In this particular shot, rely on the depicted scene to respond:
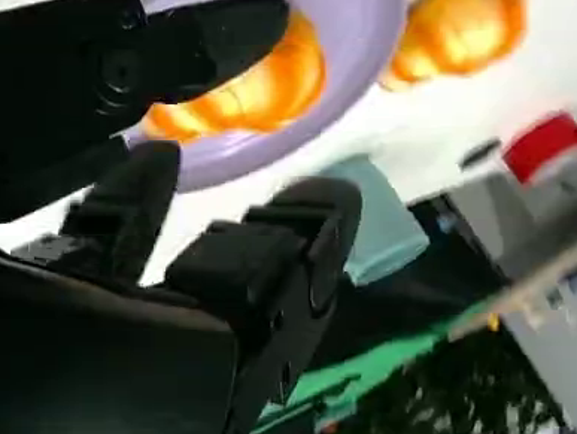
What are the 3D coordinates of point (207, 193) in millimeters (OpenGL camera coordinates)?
(-64, 19, -459)

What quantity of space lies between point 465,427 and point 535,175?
3510 mm

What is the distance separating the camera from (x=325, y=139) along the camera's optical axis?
0.470 metres

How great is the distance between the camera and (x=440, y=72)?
380 mm

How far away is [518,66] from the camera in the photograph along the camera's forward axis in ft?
1.712

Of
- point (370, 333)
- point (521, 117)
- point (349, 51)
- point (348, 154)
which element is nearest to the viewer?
point (349, 51)

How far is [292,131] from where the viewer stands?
39.9 centimetres

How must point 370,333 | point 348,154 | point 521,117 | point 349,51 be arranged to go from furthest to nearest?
1. point 370,333
2. point 521,117
3. point 348,154
4. point 349,51

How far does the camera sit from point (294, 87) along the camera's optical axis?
30.2 cm

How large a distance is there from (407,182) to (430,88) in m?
0.200

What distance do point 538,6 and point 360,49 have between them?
0.583 feet

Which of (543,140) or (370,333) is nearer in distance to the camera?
(543,140)

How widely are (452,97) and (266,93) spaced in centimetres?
26.8

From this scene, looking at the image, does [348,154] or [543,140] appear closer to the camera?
[348,154]

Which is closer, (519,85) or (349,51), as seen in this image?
(349,51)

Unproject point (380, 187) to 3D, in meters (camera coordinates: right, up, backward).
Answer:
(0.081, 0.027, -0.525)

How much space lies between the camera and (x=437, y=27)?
355mm

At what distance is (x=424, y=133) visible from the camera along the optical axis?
55.5 cm

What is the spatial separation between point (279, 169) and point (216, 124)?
18.0 centimetres

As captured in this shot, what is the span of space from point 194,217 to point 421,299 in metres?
0.752

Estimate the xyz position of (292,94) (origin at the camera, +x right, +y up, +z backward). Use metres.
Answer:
(0.002, 0.064, -0.306)

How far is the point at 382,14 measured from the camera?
1.077ft

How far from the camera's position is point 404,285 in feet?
3.742
